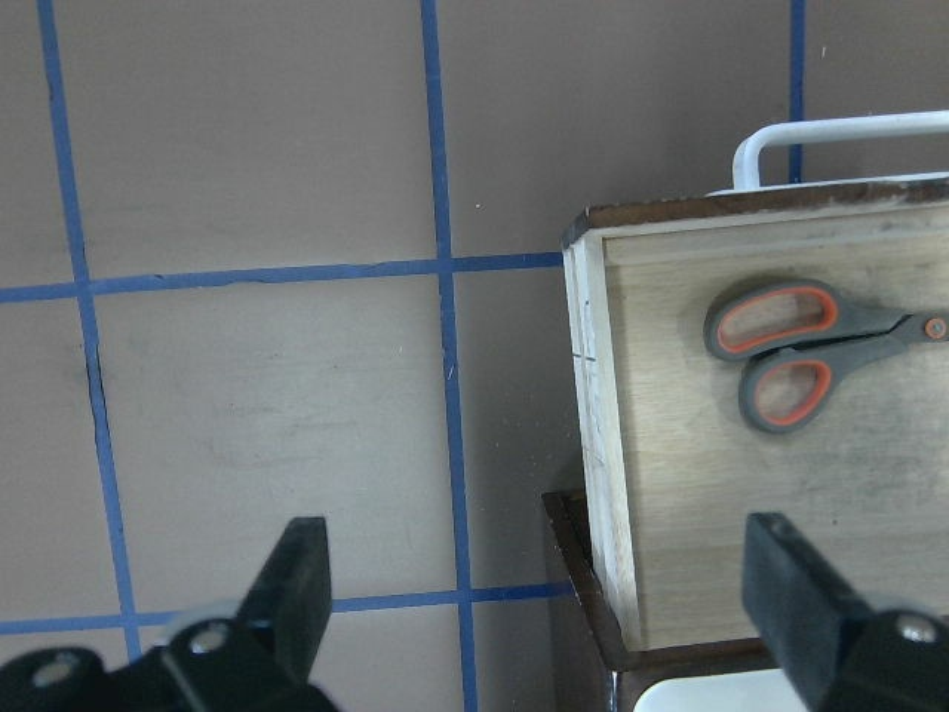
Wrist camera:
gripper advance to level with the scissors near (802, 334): 0.205 m
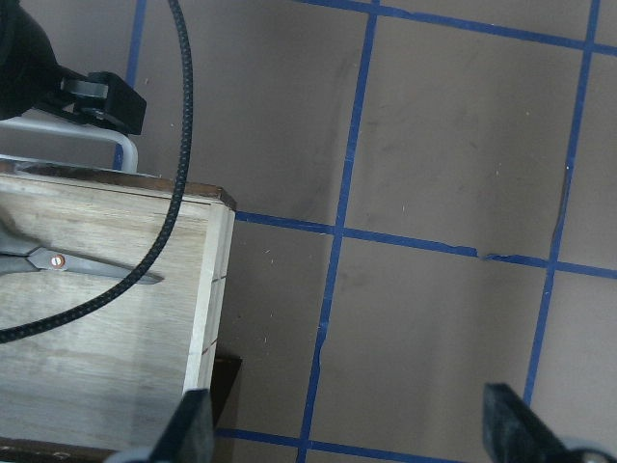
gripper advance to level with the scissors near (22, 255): 0.203 m
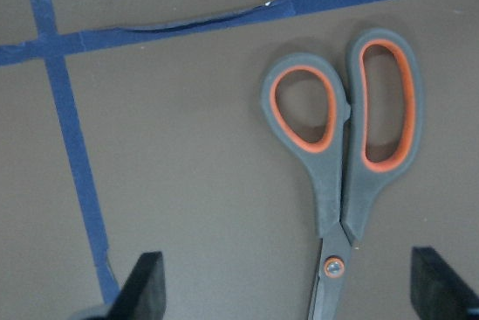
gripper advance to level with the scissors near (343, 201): 0.043 m
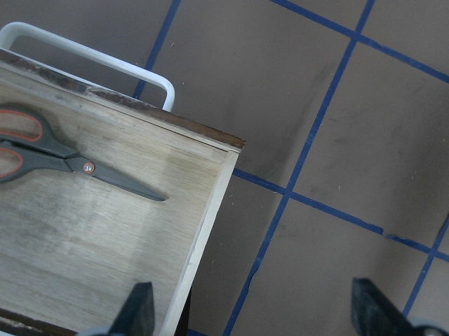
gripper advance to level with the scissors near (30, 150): 0.159 m
